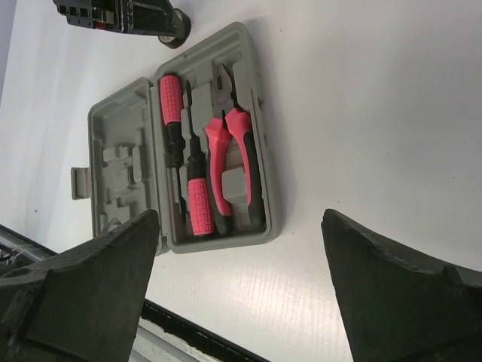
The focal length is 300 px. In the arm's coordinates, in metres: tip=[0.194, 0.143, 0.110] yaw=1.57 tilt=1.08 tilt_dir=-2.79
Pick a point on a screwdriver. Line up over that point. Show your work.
Screwdriver: pixel (199, 209)
Spot straight below the gripper: (311, 210)
Error right in the picture ≈ -0.098 m
Error up in the picture ≈ 0.000 m
Picture right, in the arm's axes = (cos(yaw), sin(yaw)) = (cos(1.57), sin(1.57)) = (0.001, 1.000)
Picture up, in the arm's axes = (-sin(yaw), cos(yaw)) = (-1.000, 0.001)
Move = error right × picture right + error up × picture up = -0.098 × (0.001, 1.000) + 0.000 × (-1.000, 0.001) = (0.000, -0.098) m
Target = tip + move = (0.194, 0.143) + (0.000, -0.098) = (0.194, 0.045) m
Length of the move = √(0.000² + (-0.098)²) = 0.098 m
Lined up before moving (within 0.02 m)? 0.098 ≥ 0.02, so no
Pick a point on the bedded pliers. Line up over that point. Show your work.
Bedded pliers: pixel (230, 121)
Spot straight below the gripper: (311, 210)
Error right in the picture ≈ -0.066 m
Error up in the picture ≈ 0.079 m
Picture right, in the arm's axes = (cos(yaw), sin(yaw)) = (cos(1.57), sin(1.57)) = (0.001, 1.000)
Picture up, in the arm's axes = (-sin(yaw), cos(yaw)) = (-1.000, 0.001)
Move = error right × picture right + error up × picture up = -0.066 × (0.001, 1.000) + 0.079 × (-1.000, 0.001) = (-0.079, -0.066) m
Target = tip + move = (0.194, 0.143) + (-0.079, -0.066) = (0.115, 0.077) m
Length of the move = √((-0.079)² + (-0.066)²) = 0.103 m
Lined up before moving (within 0.02 m)? 0.103 ≥ 0.02, so no
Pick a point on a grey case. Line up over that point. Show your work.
Grey case: pixel (129, 179)
Spot straight below the gripper: (311, 210)
Error right in the picture ≈ -0.213 m
Error up in the picture ≈ 0.034 m
Picture right, in the arm's axes = (cos(yaw), sin(yaw)) = (cos(1.57), sin(1.57)) = (0.001, 1.000)
Picture up, in the arm's axes = (-sin(yaw), cos(yaw)) = (-1.000, 0.001)
Move = error right × picture right + error up × picture up = -0.213 × (0.001, 1.000) + 0.034 × (-1.000, 0.001) = (-0.034, -0.213) m
Target = tip + move = (0.194, 0.143) + (-0.034, -0.213) = (0.160, -0.070) m
Length of the move = √((-0.034)² + (-0.213)²) = 0.216 m
Lined up before moving (within 0.02 m)? 0.216 ≥ 0.02, so no
